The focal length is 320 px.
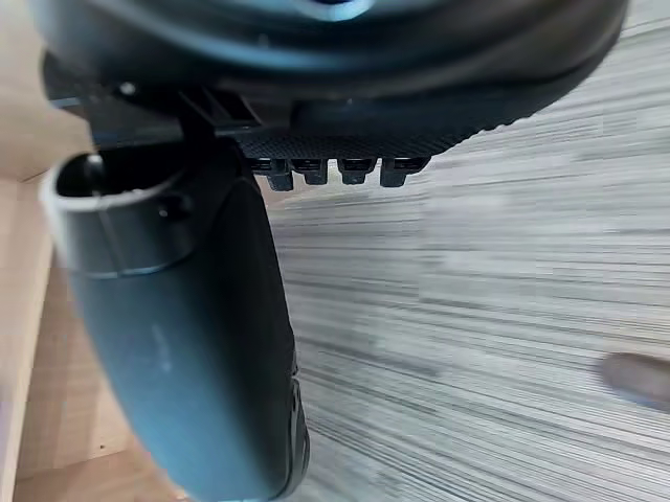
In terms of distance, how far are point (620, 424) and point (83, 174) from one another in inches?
24.47

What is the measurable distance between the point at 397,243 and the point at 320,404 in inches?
15.87

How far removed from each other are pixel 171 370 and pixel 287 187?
0.311 feet

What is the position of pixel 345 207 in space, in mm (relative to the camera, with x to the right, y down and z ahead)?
(13, -112, 766)

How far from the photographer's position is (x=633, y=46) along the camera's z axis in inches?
19.14

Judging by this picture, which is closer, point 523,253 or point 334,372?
point 523,253

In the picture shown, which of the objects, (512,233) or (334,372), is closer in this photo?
(512,233)

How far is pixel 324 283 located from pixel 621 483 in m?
0.601

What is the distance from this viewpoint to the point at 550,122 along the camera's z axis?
539mm

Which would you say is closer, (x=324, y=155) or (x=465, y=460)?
(x=324, y=155)

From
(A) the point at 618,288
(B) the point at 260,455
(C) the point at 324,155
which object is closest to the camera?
(B) the point at 260,455

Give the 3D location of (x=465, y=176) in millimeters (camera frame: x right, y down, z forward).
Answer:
(240, -149, 608)

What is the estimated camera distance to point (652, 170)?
45.3 centimetres

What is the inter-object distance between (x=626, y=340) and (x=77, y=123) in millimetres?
876

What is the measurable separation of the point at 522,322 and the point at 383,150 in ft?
1.771

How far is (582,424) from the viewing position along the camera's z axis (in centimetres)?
45.2

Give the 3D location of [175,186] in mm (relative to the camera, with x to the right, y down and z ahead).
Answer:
(-23, -9, 44)

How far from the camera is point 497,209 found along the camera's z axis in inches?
22.25

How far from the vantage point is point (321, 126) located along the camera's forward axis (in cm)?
6.3

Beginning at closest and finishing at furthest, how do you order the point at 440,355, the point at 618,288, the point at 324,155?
the point at 324,155 → the point at 618,288 → the point at 440,355

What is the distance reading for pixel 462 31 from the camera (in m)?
0.044

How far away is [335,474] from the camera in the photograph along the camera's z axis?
0.666m

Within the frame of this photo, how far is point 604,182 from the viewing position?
0.483 m
